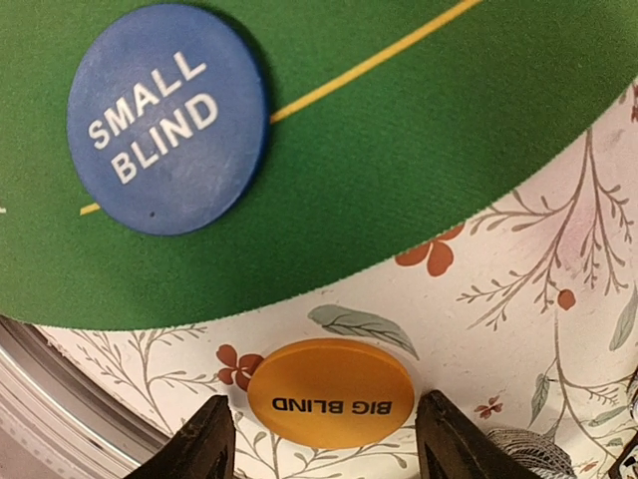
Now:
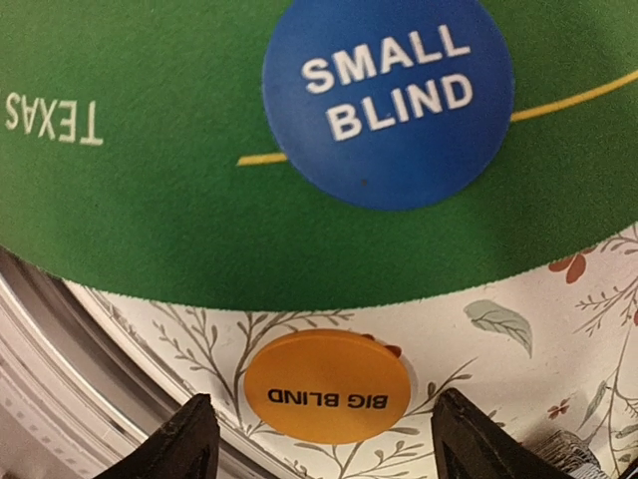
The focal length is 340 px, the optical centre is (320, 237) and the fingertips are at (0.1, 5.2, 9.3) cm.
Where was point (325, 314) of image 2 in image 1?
[184, 329]
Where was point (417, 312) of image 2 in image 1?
[260, 322]
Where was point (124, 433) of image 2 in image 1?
[103, 450]
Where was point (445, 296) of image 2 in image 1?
[276, 305]
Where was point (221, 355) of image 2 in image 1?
[129, 369]
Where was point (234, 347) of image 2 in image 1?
[133, 362]
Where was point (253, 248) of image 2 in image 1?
[110, 279]
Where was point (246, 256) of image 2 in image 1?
[108, 286]
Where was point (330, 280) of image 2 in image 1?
[170, 299]
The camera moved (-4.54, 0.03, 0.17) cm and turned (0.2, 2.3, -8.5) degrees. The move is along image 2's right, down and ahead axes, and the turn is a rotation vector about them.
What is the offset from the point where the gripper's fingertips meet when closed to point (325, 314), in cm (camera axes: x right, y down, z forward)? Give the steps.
In image 1: (184, 329)
Lens distortion: noticeable, but triangulation still works here
Corrected for the turn = (184, 329) rotated by (-0.2, -2.3, 8.5) degrees = (155, 309)
Shift in x = 155 - 325 = -170 px
Pixels from centre = 155 - 320 = -165 px
Depth = (focal length * move right - pixels from centre * move ahead) / shift = (340 * (-4.54) - (-165) * 0.17) / (-170) = (-1543.6 - (-28.05)) / (-170) = -1515.55 / (-170) = 8.9 cm
Right of the camera = (x - centre x) * depth / focal length = (325 - 320) * 8.9 / 340 = 0.1 cm
Down from the camera = (y - centre y) * depth / focal length = (314 - 237) * 8.9 / 340 = 2.0 cm
From the fingertips = (right, down, depth) - fingertips = (0.1, 2.0, 8.9) - (0.1, 5.2, 9.3) = (0.0, -3.2, -0.4) cm
Between the fingers? no
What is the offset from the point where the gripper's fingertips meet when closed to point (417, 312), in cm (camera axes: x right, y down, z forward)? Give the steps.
In image 1: (260, 322)
Lens distortion: small
Corrected for the turn = (260, 322) rotated by (-0.2, -2.3, 8.5) degrees = (234, 313)
Shift in x = 234 - 417 = -183 px
Pixels from centre = 234 - 320 = -86 px
Depth = (focal length * move right - pixels from centre * move ahead) / shift = (340 * (-4.54) - (-86) * 0.17) / (-183) = (-1543.6 - (-14.62)) / (-183) = -1528.98 / (-183) = 8.4 cm
Right of the camera = (x - centre x) * depth / focal length = (417 - 320) * 8.4 / 340 = 2.4 cm
Down from the camera = (y - centre y) * depth / focal length = (312 - 237) * 8.4 / 340 = 1.9 cm
From the fingertips = (right, down, depth) - fingertips = (2.4, 1.9, 8.4) - (0.1, 5.2, 9.3) = (2.3, -3.3, -0.9) cm
Between the fingers? no
